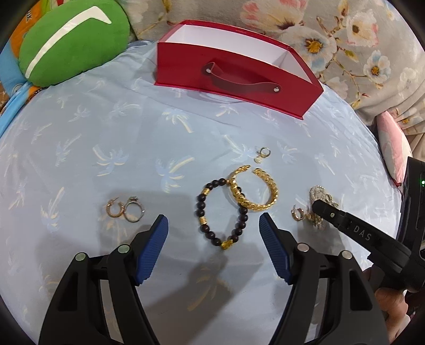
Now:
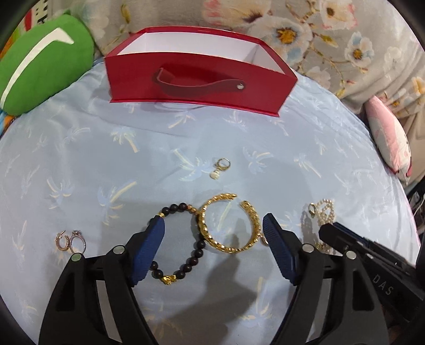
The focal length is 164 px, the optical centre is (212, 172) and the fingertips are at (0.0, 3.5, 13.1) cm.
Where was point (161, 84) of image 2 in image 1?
[211, 76]
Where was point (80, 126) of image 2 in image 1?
[128, 102]
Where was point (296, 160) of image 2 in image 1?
[316, 158]
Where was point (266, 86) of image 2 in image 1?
[297, 93]
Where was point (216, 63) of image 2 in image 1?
[258, 66]
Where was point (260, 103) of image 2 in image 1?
[290, 106]
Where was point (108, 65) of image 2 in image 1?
[159, 50]
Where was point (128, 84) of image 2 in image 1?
[176, 71]
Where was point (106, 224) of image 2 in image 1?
[166, 191]
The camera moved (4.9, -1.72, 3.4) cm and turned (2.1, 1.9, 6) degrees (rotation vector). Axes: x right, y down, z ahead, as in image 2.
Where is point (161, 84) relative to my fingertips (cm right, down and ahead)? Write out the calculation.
In image 1: (211, 76)
Lens distortion: too large to triangulate
Depth by eye ≈ 19.8 cm
Right of the camera ≈ -7.2 cm
Down from the camera ≈ -12.4 cm
Offset = (right, down, depth) - fingertips = (-7.2, -12.4, 19.8) - (0.0, 3.5, 13.1) = (-7.2, -15.9, 6.7) cm
Between the fingers? no
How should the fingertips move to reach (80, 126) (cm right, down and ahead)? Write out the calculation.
In image 1: (128, 102)
Lens distortion: too large to triangulate
Depth by eye ≈ 18.2 cm
Right of the camera ≈ -20.3 cm
Down from the camera ≈ -7.1 cm
Offset = (right, down, depth) - fingertips = (-20.3, -7.1, 18.2) - (0.0, 3.5, 13.1) = (-20.3, -10.6, 5.1) cm
Between the fingers? no
